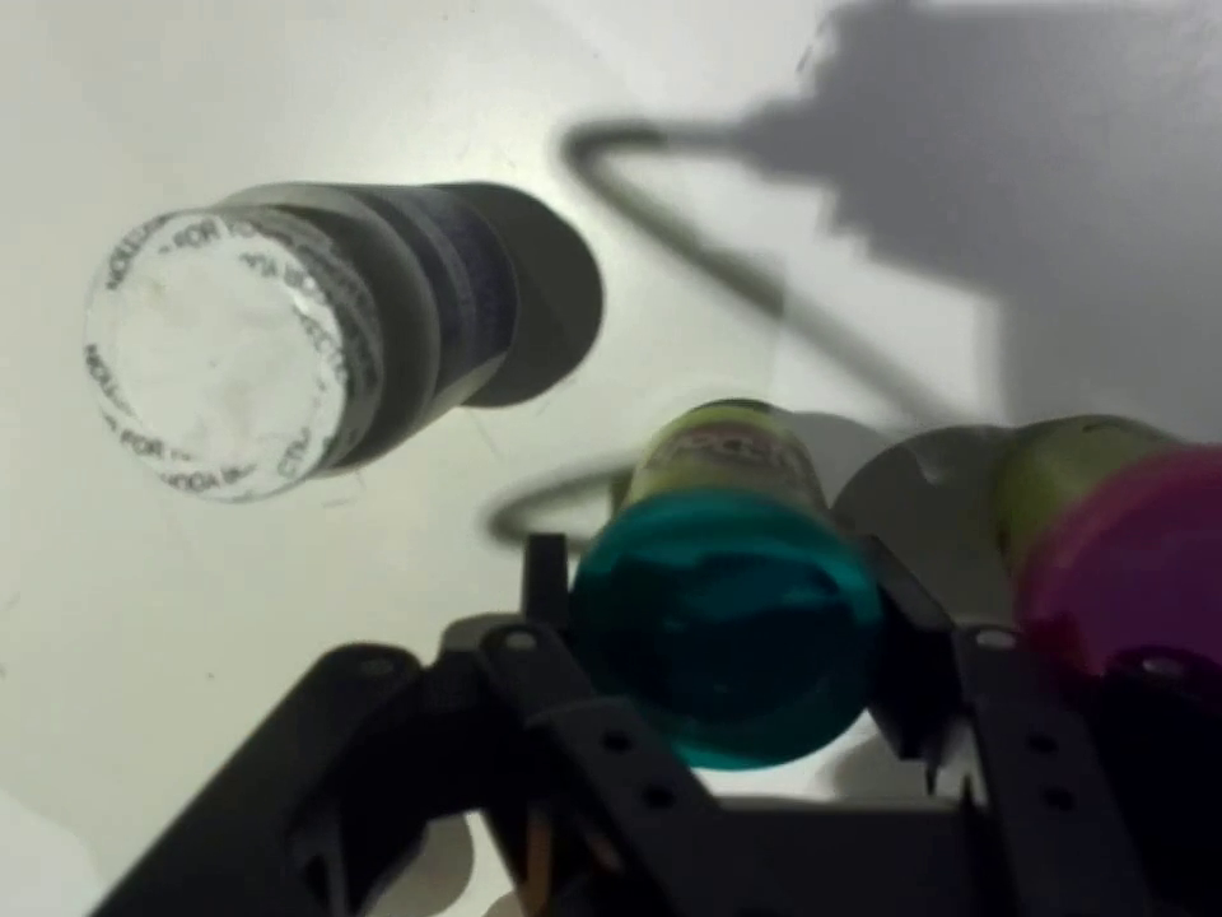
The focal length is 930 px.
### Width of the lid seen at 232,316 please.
Approximately 4.1 cm.

